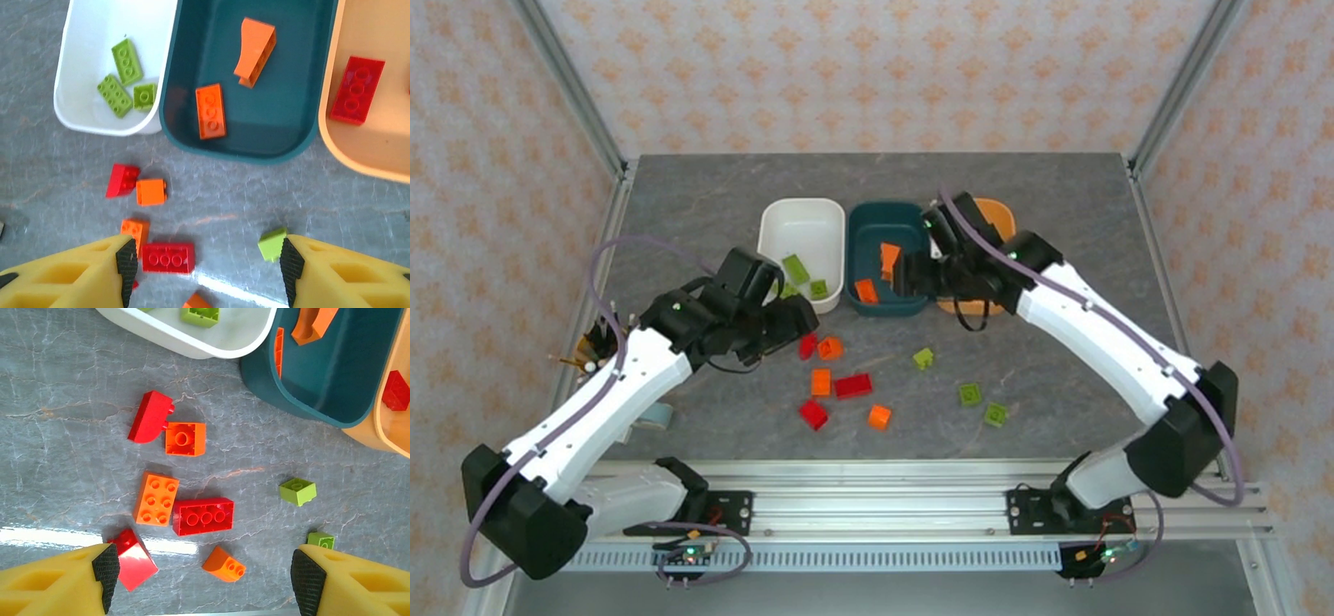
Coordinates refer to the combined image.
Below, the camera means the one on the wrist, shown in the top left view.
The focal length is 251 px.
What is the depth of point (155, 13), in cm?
36.1
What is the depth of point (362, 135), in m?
0.260
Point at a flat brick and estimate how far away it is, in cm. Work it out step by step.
Pixel: (211, 111)
Opposite edges: (207, 86), (214, 138)
Span in pixels = sqrt((214 - 207)^2 + (138 - 86)^2) = 52 px
True span: about 6.7 cm
Depth = focal length * true span / span in pixels = 251 * 6.7 / 52 = 32.3 cm
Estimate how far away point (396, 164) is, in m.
0.249
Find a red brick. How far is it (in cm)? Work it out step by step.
Pixel: (357, 89)
Opposite edges: (345, 123), (367, 59)
Span in pixels = sqrt((367 - 345)^2 + (123 - 59)^2) = 68 px
True span: about 6.5 cm
Depth = focal length * true span / span in pixels = 251 * 6.5 / 68 = 24.0 cm
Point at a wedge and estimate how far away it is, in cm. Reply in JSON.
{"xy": [255, 51], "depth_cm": 27.6}
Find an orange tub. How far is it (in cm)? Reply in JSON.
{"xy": [384, 128], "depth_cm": 25.5}
